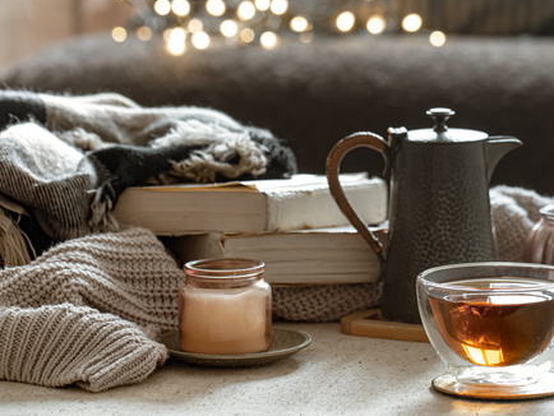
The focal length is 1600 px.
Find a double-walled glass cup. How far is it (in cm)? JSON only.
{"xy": [503, 318], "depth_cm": 115.0}
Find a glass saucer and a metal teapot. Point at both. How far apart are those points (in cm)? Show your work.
Glass saucer: at (268, 355), depth ≈ 122.4 cm
Metal teapot: at (428, 203), depth ≈ 132.8 cm
Offset in the image plane ≈ 16.4 cm
Depth offset = 132.8 − 122.4 = 10.4 cm
Straight-line distance = √(offset in the image plane² + depth offset²) = √(16.4² + 10.4²) = 19.4 cm
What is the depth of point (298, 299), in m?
1.371
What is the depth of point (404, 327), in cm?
131.7
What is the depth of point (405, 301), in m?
1.336
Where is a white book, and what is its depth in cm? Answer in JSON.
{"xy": [250, 206], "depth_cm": 132.8}
